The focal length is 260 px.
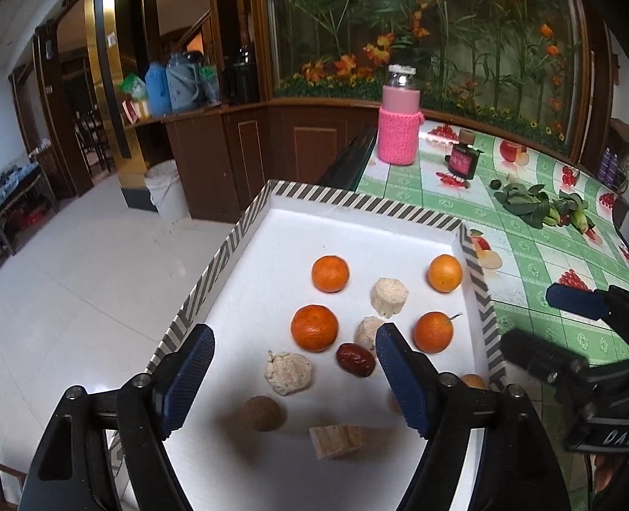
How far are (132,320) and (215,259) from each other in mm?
1221

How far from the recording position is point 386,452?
0.12 meters

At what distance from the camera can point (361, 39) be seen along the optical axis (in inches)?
35.80

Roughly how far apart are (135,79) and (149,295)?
1.34 m

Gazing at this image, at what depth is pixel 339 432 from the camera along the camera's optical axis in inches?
4.50

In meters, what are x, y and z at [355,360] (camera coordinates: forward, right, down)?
(0.157, 0.027, 0.067)

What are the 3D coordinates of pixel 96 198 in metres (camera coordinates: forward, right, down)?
(2.107, -2.420, -0.657)

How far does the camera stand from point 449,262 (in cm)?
21.1

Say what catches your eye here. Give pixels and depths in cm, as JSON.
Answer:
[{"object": "red date", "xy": [355, 360], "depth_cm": 15.7}, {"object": "white tray", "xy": [350, 234], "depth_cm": 27.4}]

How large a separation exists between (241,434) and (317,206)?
0.23m

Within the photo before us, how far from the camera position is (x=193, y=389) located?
7.8cm

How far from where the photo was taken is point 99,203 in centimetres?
199.8

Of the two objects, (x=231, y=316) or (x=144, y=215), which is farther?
(x=144, y=215)

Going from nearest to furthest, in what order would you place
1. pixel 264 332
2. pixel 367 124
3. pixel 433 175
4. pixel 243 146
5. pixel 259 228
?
pixel 264 332
pixel 259 228
pixel 433 175
pixel 367 124
pixel 243 146

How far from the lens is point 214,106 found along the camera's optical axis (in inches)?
46.04

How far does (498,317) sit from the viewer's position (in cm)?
20.3

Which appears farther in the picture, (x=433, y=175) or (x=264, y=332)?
(x=433, y=175)

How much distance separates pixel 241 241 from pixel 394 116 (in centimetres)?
34.3
